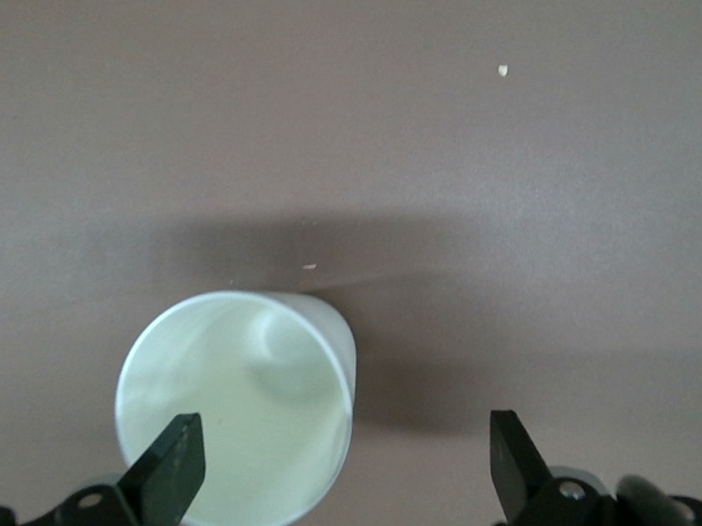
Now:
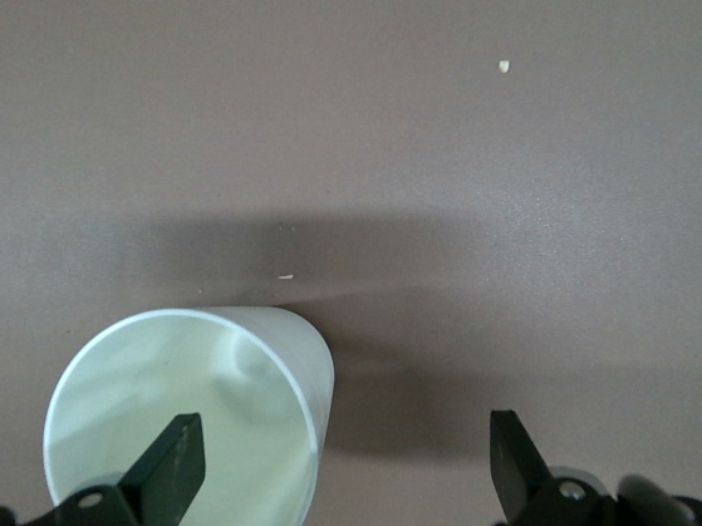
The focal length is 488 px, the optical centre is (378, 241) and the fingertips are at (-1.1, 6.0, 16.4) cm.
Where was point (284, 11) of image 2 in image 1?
[300, 25]
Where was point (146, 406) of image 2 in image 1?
[191, 385]
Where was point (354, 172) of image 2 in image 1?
[369, 170]
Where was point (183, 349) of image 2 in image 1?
[221, 333]
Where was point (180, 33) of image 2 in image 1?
[205, 47]
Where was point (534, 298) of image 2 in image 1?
[534, 280]
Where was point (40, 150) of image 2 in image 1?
[82, 156]
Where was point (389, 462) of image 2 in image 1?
[406, 433]
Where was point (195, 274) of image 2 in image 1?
[226, 266]
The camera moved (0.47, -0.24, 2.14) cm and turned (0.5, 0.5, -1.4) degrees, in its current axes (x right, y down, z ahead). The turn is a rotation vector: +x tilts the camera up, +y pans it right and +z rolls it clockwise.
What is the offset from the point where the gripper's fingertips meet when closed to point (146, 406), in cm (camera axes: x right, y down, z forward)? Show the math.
In image 1: (191, 385)
Lens distortion: small
With the camera's turn undone = (191, 385) rotated by (-0.5, -0.5, 1.4) degrees = (182, 385)
Shift in x = 182 - 146 = 36 px
Pixels from centre = 182 - 378 = -196 px
Depth = (focal length * move right - pixels from centre * move ahead) / shift = (488 * 0.47 - (-196) * 2.14) / 36 = (229.36 - (-419.44)) / 36 = 648.8 / 36 = 18.0 cm
Right of the camera = (x - centre x) * depth / focal length = (146 - 378) * 18.0 / 488 = -8.6 cm
Down from the camera = (y - centre y) * depth / focal length = (406 - 241) * 18.0 / 488 = 6.1 cm
Offset = (right, down, depth) - fingertips = (-8.6, 6.1, 18.0) - (-1.1, 6.0, 16.4) = (-7.5, 0.1, 1.6) cm
Is that point where the fingertips would close? no
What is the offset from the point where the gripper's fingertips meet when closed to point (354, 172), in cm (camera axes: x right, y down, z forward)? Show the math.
In image 1: (369, 170)
Lens distortion: small
With the camera's turn undone = (369, 170) rotated by (-0.5, -0.5, 1.4) degrees = (366, 174)
Shift in x = 366 - 354 = 12 px
Pixels from centre = 366 - 378 = -12 px
Depth = (focal length * move right - pixels from centre * move ahead) / shift = (488 * 0.47 - (-12) * 2.14) / 12 = (229.36 - (-25.68)) / 12 = 255.04 / 12 = 21.3 cm
Right of the camera = (x - centre x) * depth / focal length = (354 - 378) * 21.3 / 488 = -1.0 cm
Down from the camera = (y - centre y) * depth / focal length = (172 - 241) * 21.3 / 488 = -3.0 cm
Offset = (right, down, depth) - fingertips = (-1.0, -3.0, 21.3) - (-1.1, 6.0, 16.4) = (0.1, -9.0, 4.9) cm
Is that point where the fingertips would close? no
